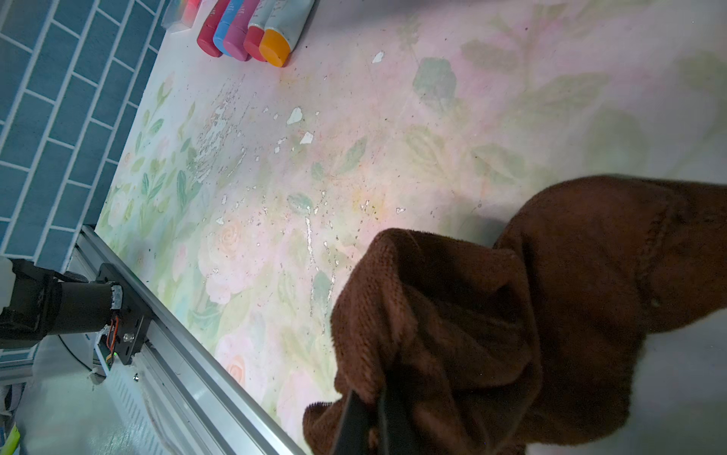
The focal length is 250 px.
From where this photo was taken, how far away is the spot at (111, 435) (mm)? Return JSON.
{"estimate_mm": 335}

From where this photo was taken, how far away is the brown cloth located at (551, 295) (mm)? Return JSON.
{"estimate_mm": 123}

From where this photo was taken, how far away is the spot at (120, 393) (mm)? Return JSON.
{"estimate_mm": 340}

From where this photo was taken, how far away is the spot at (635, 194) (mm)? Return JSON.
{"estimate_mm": 110}

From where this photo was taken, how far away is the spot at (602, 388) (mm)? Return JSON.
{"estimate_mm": 113}

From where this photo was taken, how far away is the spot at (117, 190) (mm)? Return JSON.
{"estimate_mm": 501}

